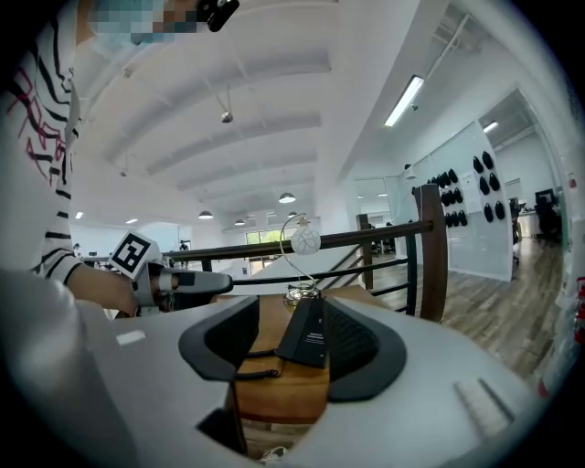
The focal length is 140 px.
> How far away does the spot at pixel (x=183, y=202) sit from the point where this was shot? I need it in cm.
494 cm
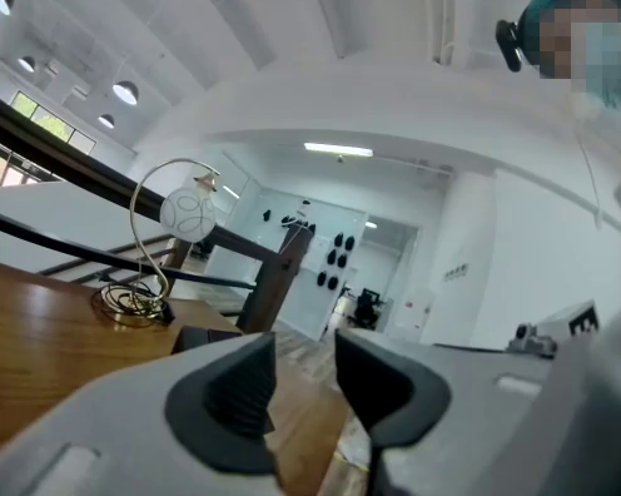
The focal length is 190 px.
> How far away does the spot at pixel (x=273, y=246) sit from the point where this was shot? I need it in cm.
415 cm
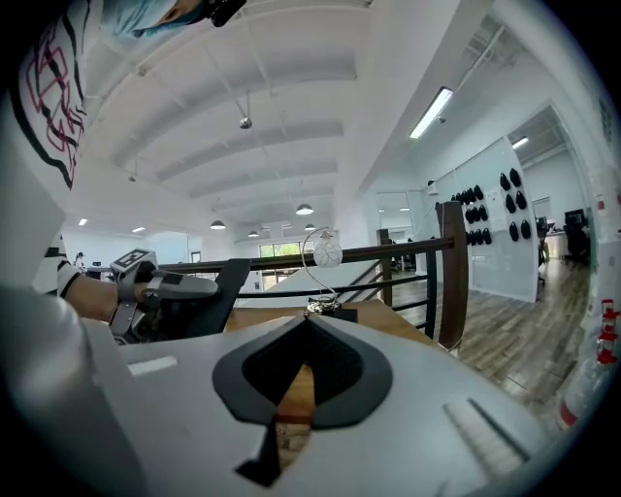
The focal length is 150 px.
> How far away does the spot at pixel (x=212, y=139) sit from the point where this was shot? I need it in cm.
270 cm
